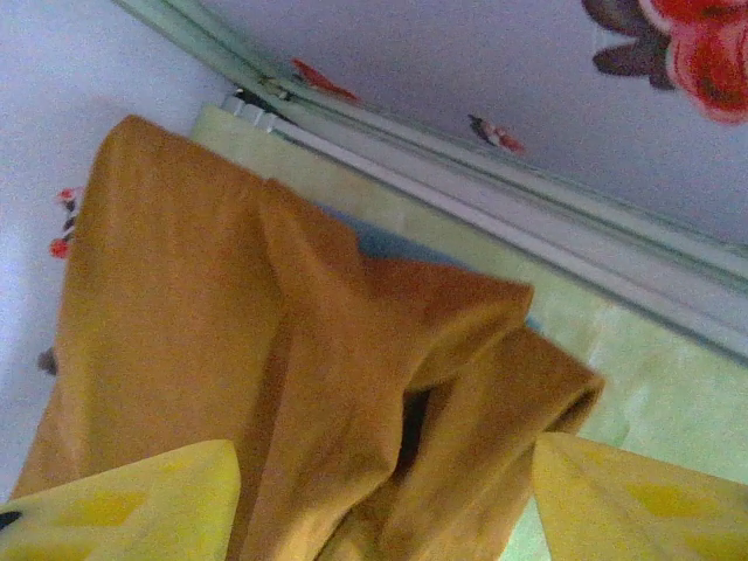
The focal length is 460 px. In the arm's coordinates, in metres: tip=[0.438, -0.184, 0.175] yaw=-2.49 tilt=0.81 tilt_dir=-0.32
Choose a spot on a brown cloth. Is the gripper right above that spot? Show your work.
Brown cloth: pixel (227, 312)
Where the gripper would land: (490, 426)
Gap right in the picture ≈ -0.110 m
Gap up in the picture ≈ 0.046 m
Picture right, in the arm's axes = (cos(yaw), sin(yaw)) = (cos(-2.49), sin(-2.49)) = (-0.795, -0.606)
Picture up, in the arm's axes = (-sin(yaw), cos(yaw)) = (0.606, -0.795)
Move = gap right × picture right + gap up × picture up = -0.110 × (-0.795, -0.606) + 0.046 × (0.606, -0.795) = (0.115, 0.030) m
Target = tip + move = (0.438, -0.184) + (0.115, 0.030) = (0.553, -0.154) m
Distance to move = √(0.115² + 0.030²) = 0.119 m
Lined up (within 0.02 m)? 0.119 ≥ 0.02, so no
